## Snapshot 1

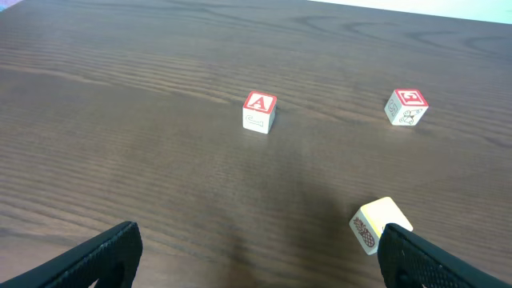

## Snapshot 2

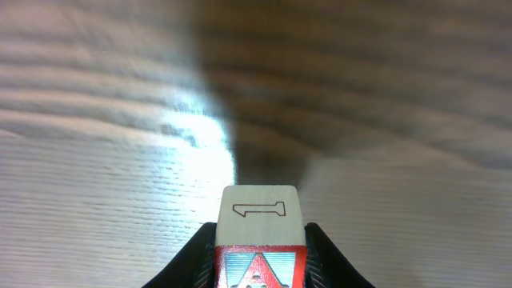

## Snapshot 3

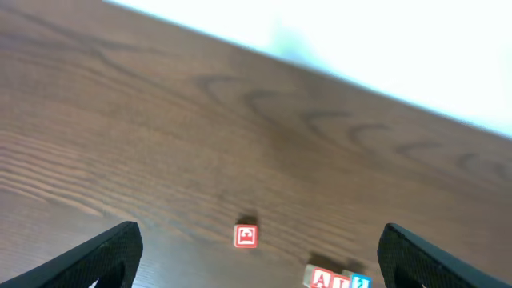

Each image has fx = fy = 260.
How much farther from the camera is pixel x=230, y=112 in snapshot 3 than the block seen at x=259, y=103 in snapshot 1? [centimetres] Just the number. 18.5
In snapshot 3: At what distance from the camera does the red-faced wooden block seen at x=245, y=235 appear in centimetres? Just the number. 37.8
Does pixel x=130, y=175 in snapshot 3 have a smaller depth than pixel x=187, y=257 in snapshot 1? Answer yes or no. no
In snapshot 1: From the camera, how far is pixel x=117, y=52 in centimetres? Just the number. 38.1
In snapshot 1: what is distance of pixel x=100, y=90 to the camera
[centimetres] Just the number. 32.4
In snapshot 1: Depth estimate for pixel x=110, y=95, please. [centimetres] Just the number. 32.0
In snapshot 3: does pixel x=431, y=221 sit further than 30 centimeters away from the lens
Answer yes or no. yes
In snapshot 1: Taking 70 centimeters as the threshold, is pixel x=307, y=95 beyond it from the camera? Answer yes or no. no
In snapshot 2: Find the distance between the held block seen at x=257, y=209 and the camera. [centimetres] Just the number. 9.0
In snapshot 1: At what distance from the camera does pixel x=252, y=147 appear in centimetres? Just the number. 27.6
